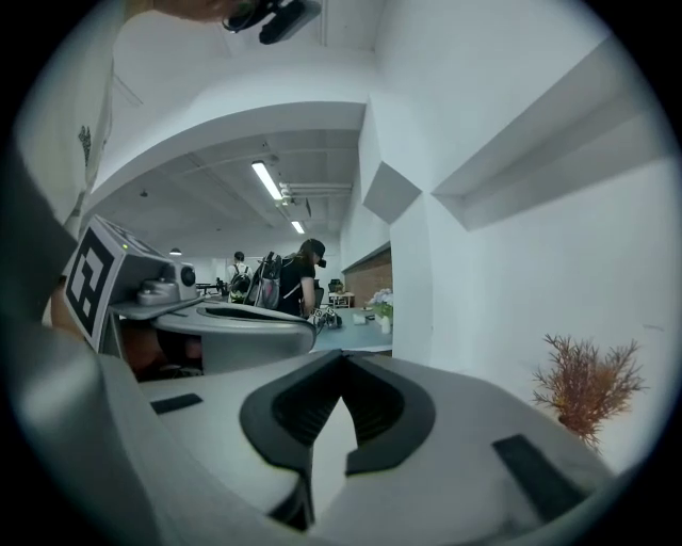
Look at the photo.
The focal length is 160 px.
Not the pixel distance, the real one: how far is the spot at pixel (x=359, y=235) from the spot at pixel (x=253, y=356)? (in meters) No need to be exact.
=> 2.2 metres
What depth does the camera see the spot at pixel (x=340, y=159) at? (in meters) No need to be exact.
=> 2.2 metres
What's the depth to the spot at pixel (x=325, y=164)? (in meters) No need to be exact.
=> 2.4 metres
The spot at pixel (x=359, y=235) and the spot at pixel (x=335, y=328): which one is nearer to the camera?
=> The spot at pixel (x=335, y=328)
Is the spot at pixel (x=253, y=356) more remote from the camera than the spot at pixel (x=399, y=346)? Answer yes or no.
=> No
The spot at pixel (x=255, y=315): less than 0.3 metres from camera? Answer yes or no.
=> Yes
